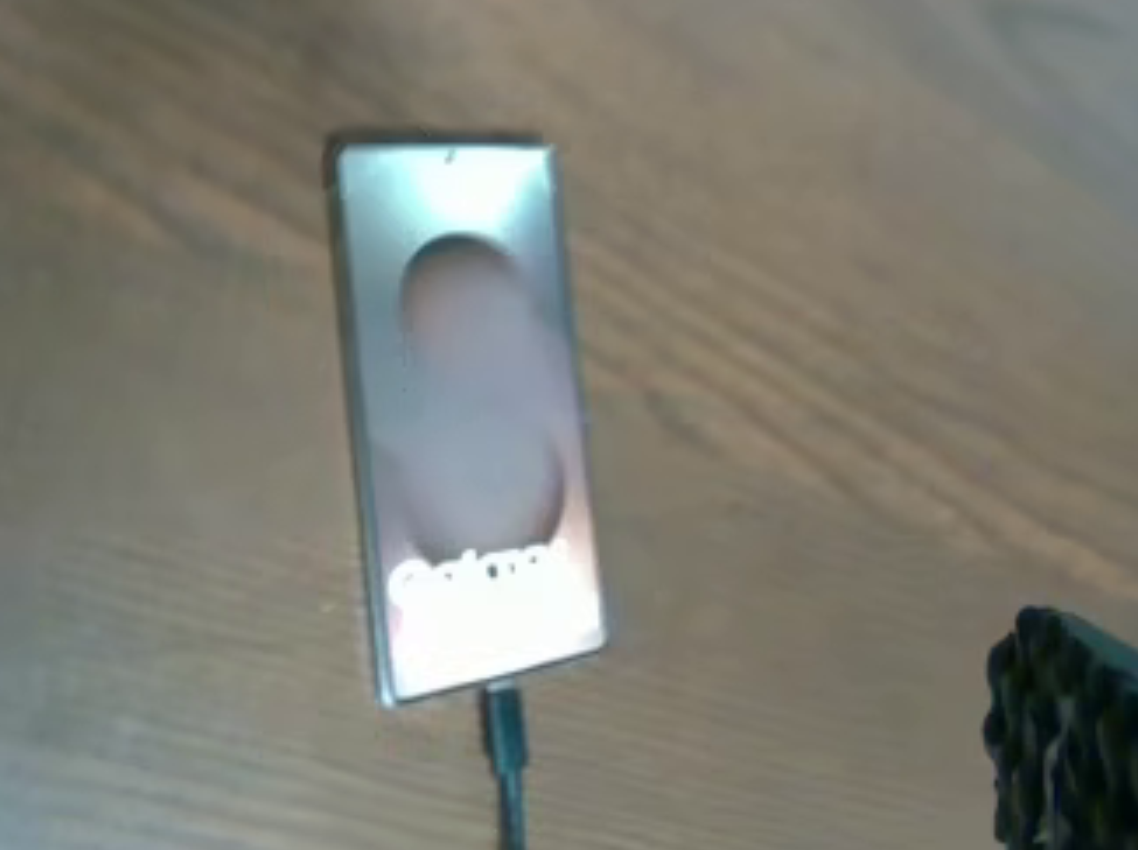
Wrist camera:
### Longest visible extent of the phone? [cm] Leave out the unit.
16.2

